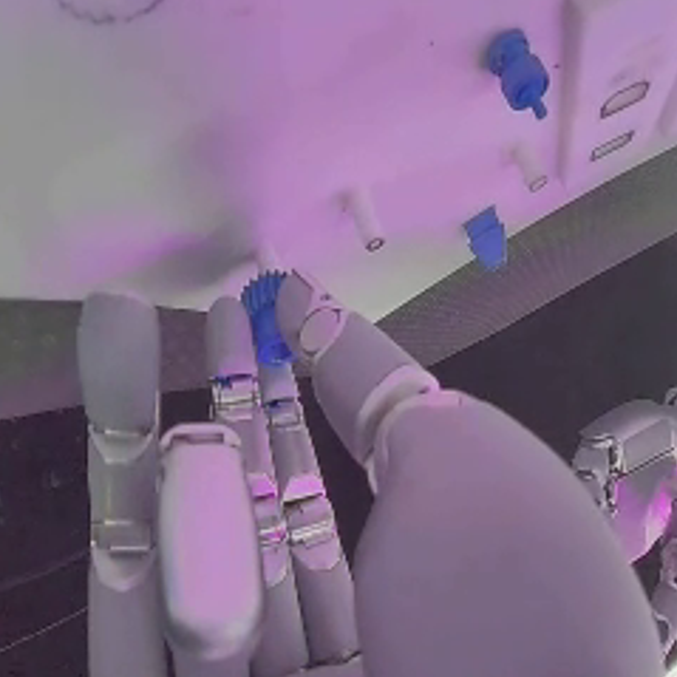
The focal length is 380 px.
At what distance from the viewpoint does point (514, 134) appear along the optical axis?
5.77 inches

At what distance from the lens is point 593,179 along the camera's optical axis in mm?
204

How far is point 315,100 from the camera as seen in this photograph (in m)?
0.10

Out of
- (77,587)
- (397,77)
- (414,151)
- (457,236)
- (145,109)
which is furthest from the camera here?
(77,587)

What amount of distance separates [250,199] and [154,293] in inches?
1.97

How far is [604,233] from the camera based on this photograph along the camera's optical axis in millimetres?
336

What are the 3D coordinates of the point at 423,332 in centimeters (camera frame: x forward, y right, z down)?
(42.0, 9.4, -0.6)

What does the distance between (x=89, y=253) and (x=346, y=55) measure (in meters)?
0.09

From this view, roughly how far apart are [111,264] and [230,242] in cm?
4.3

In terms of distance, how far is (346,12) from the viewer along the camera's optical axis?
80 mm

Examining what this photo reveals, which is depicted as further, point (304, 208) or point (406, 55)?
point (304, 208)

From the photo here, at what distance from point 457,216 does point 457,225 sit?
0.034ft

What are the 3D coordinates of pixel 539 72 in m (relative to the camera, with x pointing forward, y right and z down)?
(0.096, 0.057, -0.066)

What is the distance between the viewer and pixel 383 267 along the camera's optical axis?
0.22m

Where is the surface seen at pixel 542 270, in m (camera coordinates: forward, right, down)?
(0.384, 0.221, -0.067)

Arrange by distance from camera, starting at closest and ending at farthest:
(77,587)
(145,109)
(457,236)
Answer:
(145,109) < (457,236) < (77,587)

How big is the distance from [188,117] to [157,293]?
0.231 feet

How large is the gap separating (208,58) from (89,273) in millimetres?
72

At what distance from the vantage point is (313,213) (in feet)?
0.49

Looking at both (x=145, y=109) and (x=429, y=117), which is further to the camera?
(x=429, y=117)

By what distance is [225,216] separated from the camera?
12.7cm

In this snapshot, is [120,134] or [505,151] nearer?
[120,134]

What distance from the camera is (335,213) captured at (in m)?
0.15
